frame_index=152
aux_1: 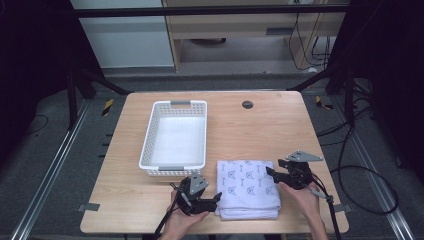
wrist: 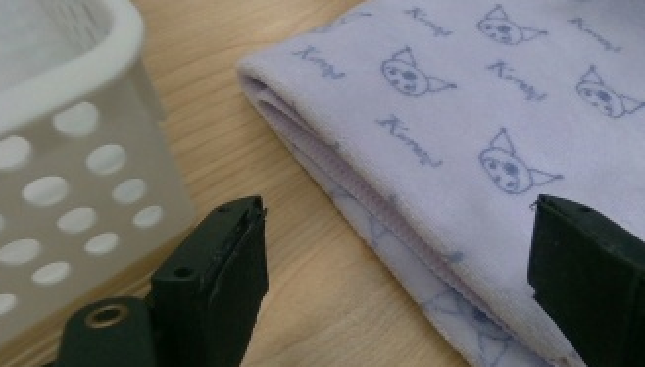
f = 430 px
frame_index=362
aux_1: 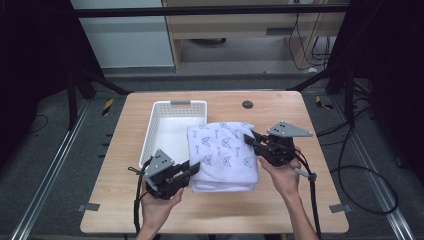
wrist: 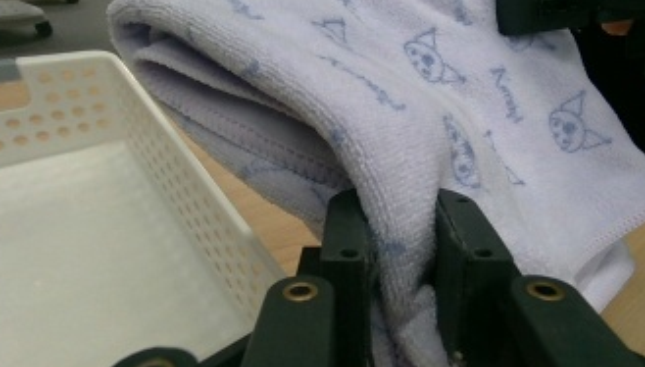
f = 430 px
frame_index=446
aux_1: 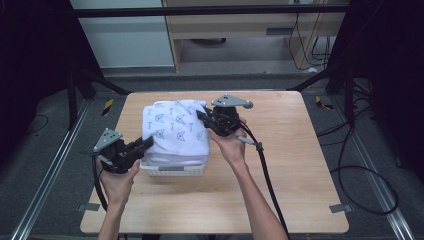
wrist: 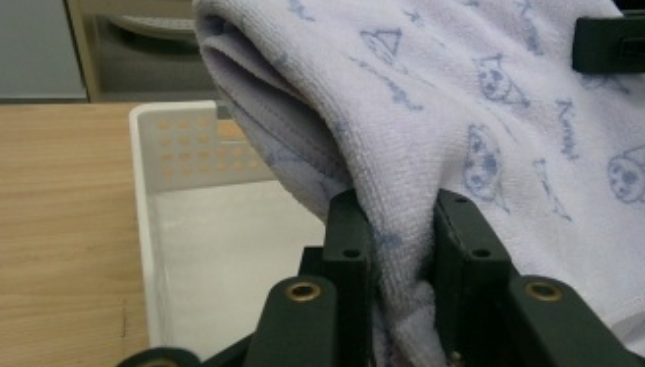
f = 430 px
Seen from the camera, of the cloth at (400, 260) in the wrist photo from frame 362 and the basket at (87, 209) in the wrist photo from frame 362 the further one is the basket.
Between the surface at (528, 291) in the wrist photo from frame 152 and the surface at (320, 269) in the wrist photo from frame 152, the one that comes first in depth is the surface at (528, 291) in the wrist photo from frame 152.
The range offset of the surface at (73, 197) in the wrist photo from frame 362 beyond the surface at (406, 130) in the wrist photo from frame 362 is 0.245m.
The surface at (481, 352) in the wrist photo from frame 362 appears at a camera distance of 0.078m.
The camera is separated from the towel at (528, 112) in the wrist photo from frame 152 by 0.157m.
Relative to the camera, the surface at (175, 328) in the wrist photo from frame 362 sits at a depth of 0.274m.
